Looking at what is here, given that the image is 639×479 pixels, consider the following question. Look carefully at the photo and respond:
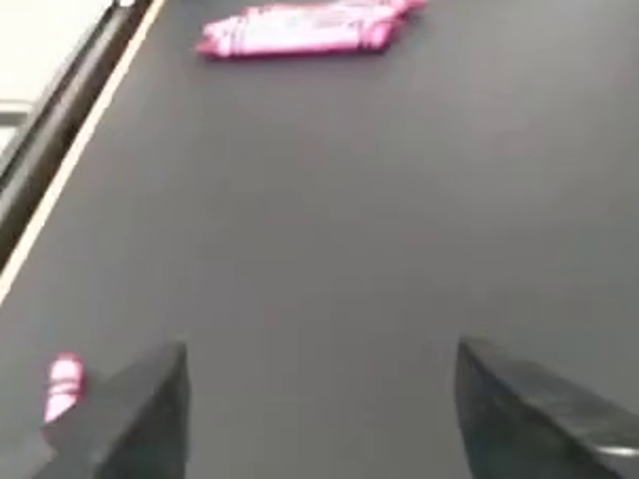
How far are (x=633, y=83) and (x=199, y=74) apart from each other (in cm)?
18.9

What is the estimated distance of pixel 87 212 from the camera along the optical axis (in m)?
0.26

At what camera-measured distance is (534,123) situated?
281 mm

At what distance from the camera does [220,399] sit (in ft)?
0.65

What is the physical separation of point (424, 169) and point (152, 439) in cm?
20.2

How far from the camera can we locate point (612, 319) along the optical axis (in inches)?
8.29

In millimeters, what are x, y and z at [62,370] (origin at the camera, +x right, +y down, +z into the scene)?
(-78, 40, 201)

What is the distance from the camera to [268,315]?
219 mm

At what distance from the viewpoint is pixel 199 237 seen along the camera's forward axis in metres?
0.25

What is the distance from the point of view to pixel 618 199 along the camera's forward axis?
24.7cm

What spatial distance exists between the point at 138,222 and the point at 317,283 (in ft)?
0.25

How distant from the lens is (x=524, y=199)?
25.0 centimetres

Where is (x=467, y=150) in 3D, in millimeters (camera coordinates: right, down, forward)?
(56, -34, 272)

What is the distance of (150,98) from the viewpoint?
315 millimetres

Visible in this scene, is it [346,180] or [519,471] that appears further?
[346,180]

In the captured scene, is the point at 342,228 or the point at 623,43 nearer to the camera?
the point at 342,228

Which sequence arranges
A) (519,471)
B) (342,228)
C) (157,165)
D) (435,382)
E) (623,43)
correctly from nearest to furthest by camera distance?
(519,471) → (435,382) → (342,228) → (157,165) → (623,43)

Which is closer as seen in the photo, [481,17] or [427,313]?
[427,313]

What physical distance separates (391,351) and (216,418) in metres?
0.06

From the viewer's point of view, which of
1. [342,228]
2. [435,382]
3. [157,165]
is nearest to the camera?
[435,382]

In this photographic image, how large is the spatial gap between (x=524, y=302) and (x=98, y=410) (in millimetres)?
165

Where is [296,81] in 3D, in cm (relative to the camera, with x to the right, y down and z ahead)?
(-1.1, -7.2, 31.6)

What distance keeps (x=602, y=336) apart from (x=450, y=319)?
43 millimetres
